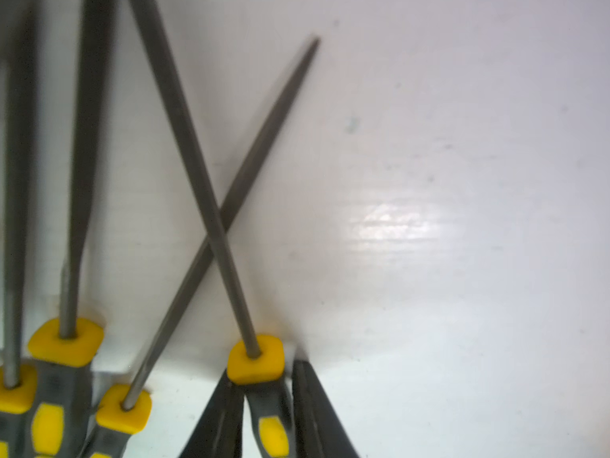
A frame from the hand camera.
does point column 467, row 365 sit closer to the lens than point column 255, row 241 does
=> no
Between point column 255, row 241 and point column 574, row 92, what's the distance (mm)? Roughly is fine. Leave out the unit.
=> 68
How far is point column 145, row 28 from point column 406, row 312 (mm)? Roughly is fine. Leave out the unit.
=> 87
Tell me the distance from the viewpoint to point column 406, row 312. (in mm) Roughly is fine. Leave out the unit.
=> 82
